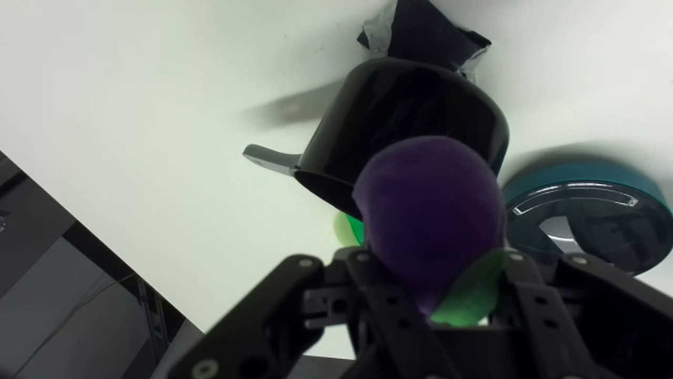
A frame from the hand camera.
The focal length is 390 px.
Input: What's the camera depth reading for the spot at (517, 146) in centimetres? Leave out the unit.
Output: 27.7
Input: Tell me the distance from the viewpoint to the spot at (498, 321). Measure in centimetres. Leave out the unit.
Output: 11.7
Input: Please identify which of the spot at (518, 148) and the spot at (596, 31) is nearest the camera.
Output: spot at (596, 31)
Input: need distance the spot at (498, 321) to the spot at (517, 146)
Measure in centimetres. Leave out the unit.
Output: 19.3
